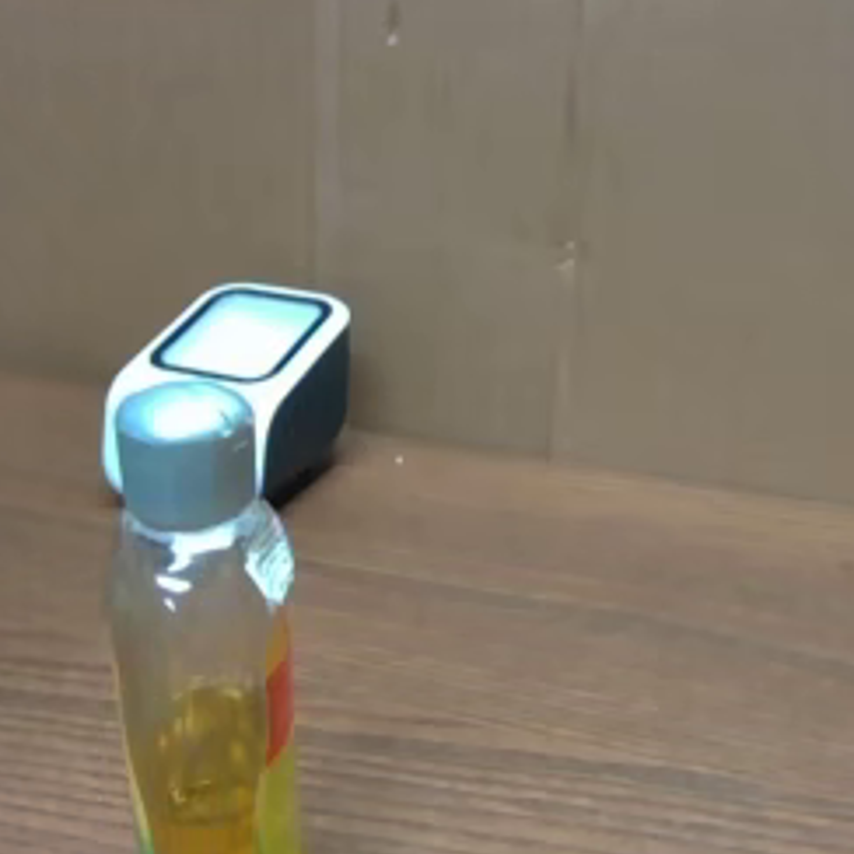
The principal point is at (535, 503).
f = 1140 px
Q: Please state where the bottle is relative to the camera as three numbers (x, y, z) in inches, using axes x right, y down, z forward.
A: (-3.0, 0.5, 10.4)
